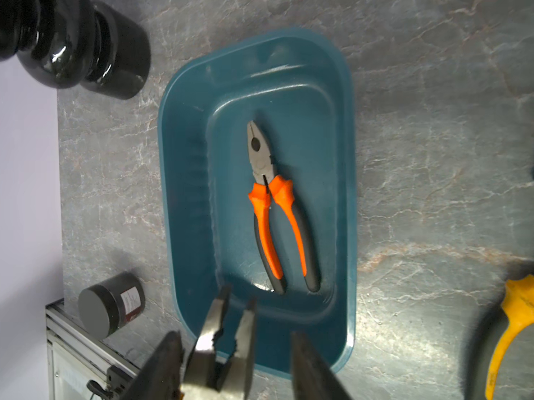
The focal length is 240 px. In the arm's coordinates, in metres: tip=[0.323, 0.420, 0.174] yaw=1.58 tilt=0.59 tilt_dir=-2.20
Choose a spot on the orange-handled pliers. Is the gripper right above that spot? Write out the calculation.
Orange-handled pliers: at (259, 164)
Spot straight below the gripper: (245, 332)
Gap right in the image ≈ -0.049 m, after correcting for the viewing angle (in raw pixels, the point is right of the landing spot)
Gap up in the image ≈ 0.073 m
Image right, in the arm's axes = (cos(yaw), sin(yaw)) = (cos(1.58), sin(1.58)) = (-0.009, 1.000)
Image up, in the arm's axes = (-sin(yaw), cos(yaw)) = (-1.000, -0.009)
Move = gap right × image right + gap up × image up = -0.049 × (-0.009, 1.000) + 0.073 × (-1.000, -0.009) = (-0.073, -0.050) m
Target = tip + move = (0.323, 0.420) + (-0.073, -0.050) = (0.250, 0.370) m
Distance to move = √((-0.073)² + (-0.050)²) = 0.088 m
Lined up (within 0.02 m)? 0.088 ≥ 0.02, so no
